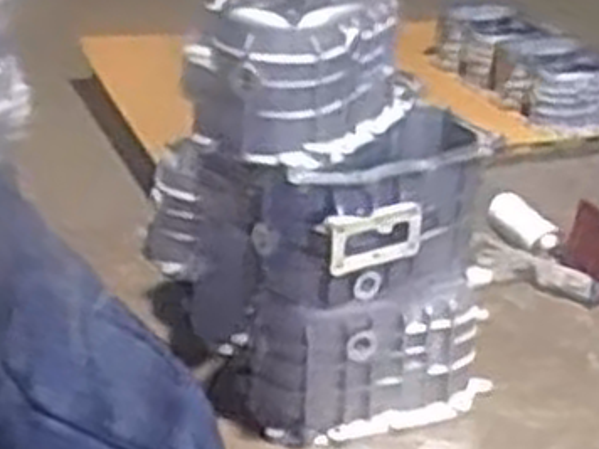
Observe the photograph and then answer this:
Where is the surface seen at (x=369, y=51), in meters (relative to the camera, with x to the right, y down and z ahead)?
(0.078, -0.195, 1.442)

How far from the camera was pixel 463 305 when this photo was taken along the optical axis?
151.0cm

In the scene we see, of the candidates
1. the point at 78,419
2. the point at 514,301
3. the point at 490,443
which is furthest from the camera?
the point at 514,301

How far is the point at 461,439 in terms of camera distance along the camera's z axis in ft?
4.934

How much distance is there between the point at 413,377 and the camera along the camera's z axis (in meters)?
1.515

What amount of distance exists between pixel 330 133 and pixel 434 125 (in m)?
0.215

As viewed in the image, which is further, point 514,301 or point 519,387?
point 514,301

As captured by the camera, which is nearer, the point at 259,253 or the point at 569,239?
the point at 259,253

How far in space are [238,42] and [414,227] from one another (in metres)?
0.280

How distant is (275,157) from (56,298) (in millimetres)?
1044

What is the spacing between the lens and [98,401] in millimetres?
349

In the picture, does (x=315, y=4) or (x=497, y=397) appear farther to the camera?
(x=497, y=397)

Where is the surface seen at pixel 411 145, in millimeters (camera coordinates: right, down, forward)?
(134, -94, 1540)

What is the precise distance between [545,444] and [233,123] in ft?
1.708

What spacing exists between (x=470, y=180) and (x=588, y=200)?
1.938 feet

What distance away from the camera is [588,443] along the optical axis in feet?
4.934

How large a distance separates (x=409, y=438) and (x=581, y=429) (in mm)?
211

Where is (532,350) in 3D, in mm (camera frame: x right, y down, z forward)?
(306, 167, 1688)

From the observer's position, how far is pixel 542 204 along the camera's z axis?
2030mm

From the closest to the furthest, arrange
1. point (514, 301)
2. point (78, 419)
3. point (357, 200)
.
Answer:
point (78, 419)
point (357, 200)
point (514, 301)

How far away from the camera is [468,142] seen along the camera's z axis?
147.0 centimetres

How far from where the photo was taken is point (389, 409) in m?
1.511

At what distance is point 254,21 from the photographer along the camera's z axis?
4.443 feet
